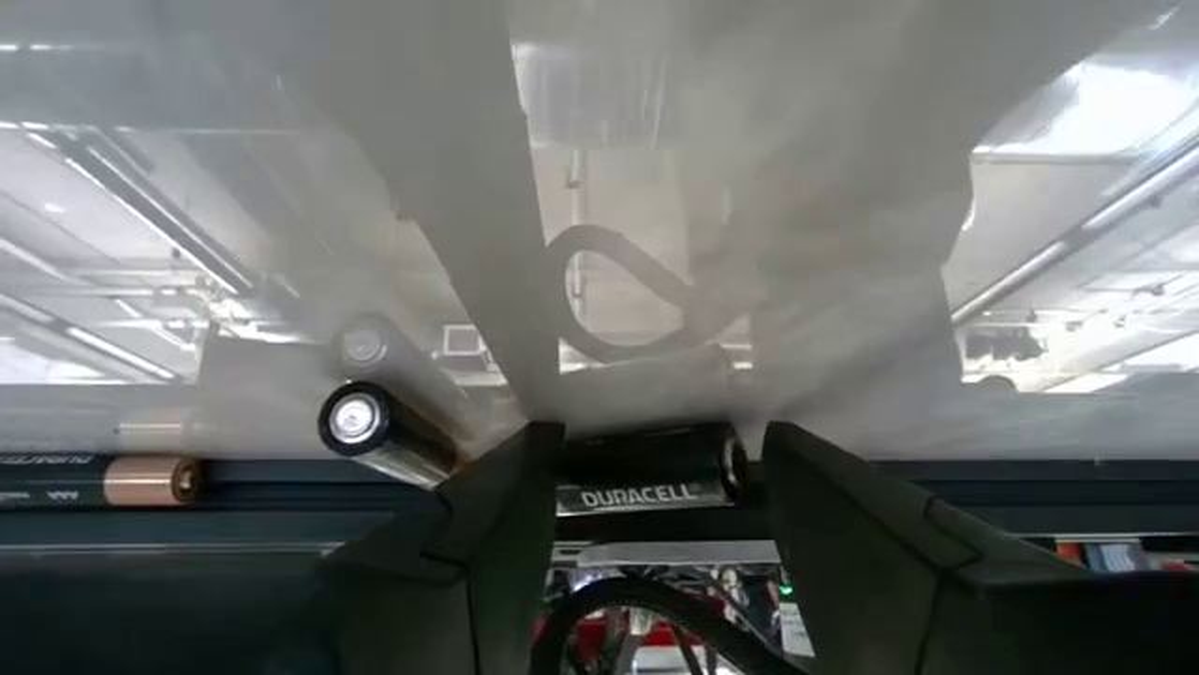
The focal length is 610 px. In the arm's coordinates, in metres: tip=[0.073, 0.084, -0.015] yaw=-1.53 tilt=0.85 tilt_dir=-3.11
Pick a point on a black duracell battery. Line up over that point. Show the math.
Black duracell battery: at (643, 495)
Going straight down, the gripper lands at: (661, 449)
Gap right in the image ≈ -0.003 m
Gap up in the image ≈ -0.003 m
Image right, in the arm's axes = (cos(yaw), sin(yaw)) = (cos(-1.53), sin(-1.53)) = (0.041, -0.999)
Image up, in the arm's axes = (-sin(yaw), cos(yaw)) = (0.999, 0.041)
Move = gap right × image right + gap up × image up = -0.003 × (0.041, -0.999) + (-0.003) × (0.999, 0.041) = (-0.003, 0.003) m
Goal = tip + move = (0.073, 0.084) + (-0.003, 0.003) = (0.070, 0.087) m
Length of the move = √((-0.003)² + 0.003²) = 0.004 m
Already lined up (within 0.02 m)? 0.004 < 0.02, so yes
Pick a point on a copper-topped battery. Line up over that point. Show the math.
Copper-topped battery: at (139, 482)
Going straight down, the gripper lands at: (661, 449)
Gap right in the image ≈ -0.104 m
Gap up in the image ≈ -0.014 m
Image right, in the arm's axes = (cos(yaw), sin(yaw)) = (cos(-1.53), sin(-1.53)) = (0.041, -0.999)
Image up, in the arm's axes = (-sin(yaw), cos(yaw)) = (0.999, 0.041)
Move = gap right × image right + gap up × image up = -0.104 × (0.041, -0.999) + (-0.014) × (0.999, 0.041) = (-0.018, 0.103) m
Goal = tip + move = (0.073, 0.084) + (-0.018, 0.103) = (0.055, 0.187) m
Length of the move = √((-0.018)² + 0.103²) = 0.105 m
Already lined up (within 0.02 m)? 0.105 ≥ 0.02, so no
